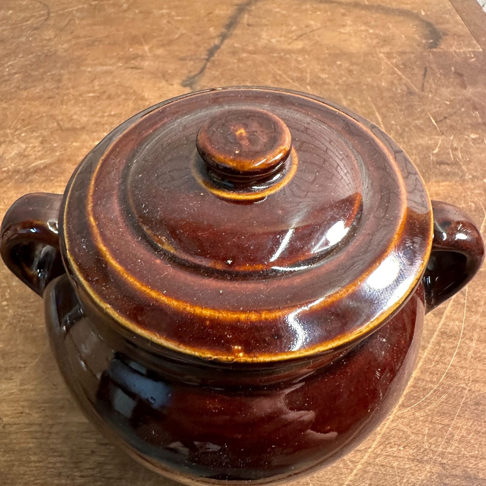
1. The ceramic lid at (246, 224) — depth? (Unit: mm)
Estimated at 283 millimetres.
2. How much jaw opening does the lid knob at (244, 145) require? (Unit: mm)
I'd estimate 37 millimetres.
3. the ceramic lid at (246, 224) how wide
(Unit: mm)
It measures about 142 millimetres.
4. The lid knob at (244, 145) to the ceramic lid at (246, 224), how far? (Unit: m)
Roughly 0.032 metres.
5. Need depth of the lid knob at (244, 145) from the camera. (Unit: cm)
The lid knob at (244, 145) sits about 28.8 centimetres away.
